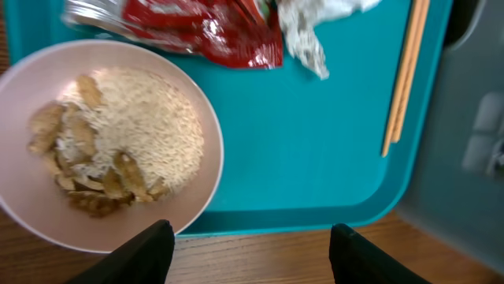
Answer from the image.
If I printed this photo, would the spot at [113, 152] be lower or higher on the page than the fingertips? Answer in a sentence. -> In the photo, the spot at [113, 152] appears higher than the fingertips.
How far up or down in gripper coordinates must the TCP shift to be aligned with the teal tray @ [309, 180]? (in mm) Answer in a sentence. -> In the gripper's own frame, the vertical correction needed to align with the teal tray @ [309, 180] is 58 millimetres down.
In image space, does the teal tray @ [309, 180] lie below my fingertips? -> No.
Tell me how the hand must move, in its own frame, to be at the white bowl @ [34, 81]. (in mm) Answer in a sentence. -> Shift 115 millimetres to the left, 42 millimetres up and 64 millimetres forward.
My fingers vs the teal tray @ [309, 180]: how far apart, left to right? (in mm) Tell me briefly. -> Should be 51 millimetres to the right.
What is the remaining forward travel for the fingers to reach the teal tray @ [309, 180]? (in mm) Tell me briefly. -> Approximately 120 millimetres.
